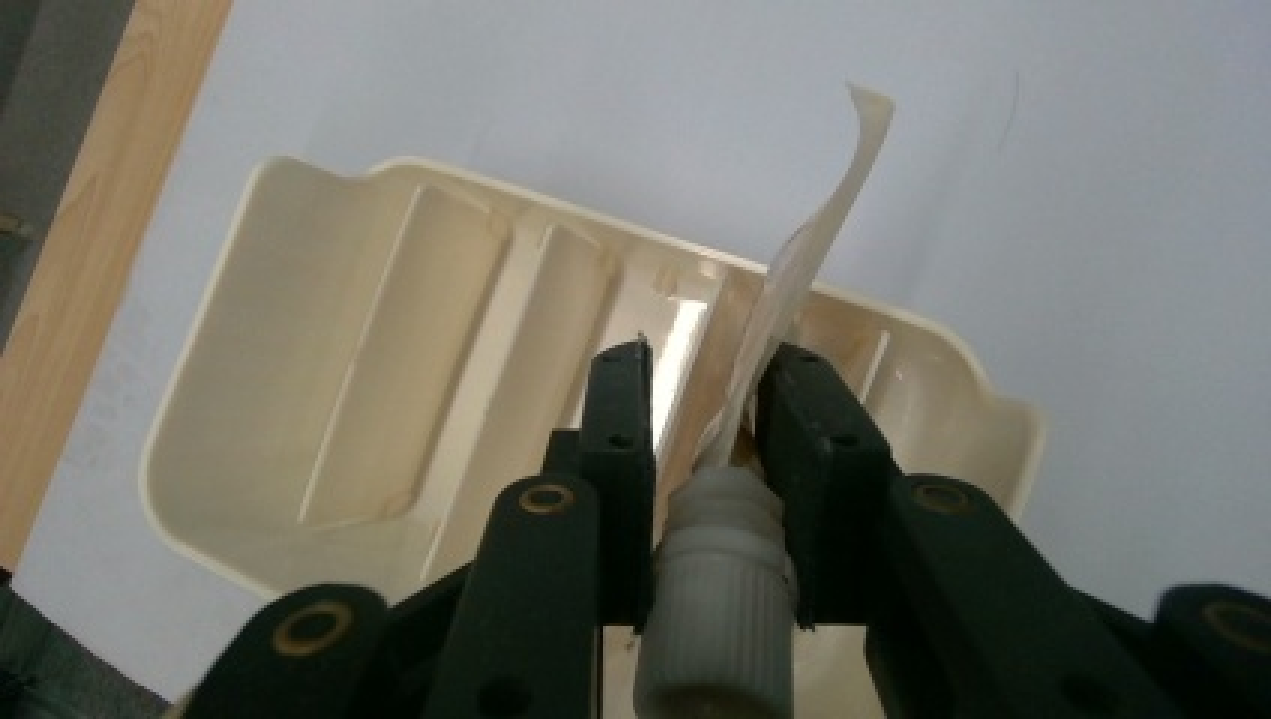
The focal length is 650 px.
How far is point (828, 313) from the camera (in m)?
0.211
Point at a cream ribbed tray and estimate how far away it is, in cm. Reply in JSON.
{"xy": [376, 372], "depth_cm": 22.6}
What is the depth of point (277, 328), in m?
0.218
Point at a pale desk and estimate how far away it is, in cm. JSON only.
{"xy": [1047, 181], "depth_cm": 23.2}
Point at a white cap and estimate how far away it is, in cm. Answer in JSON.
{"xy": [717, 597], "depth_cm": 7.7}
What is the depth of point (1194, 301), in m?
0.218
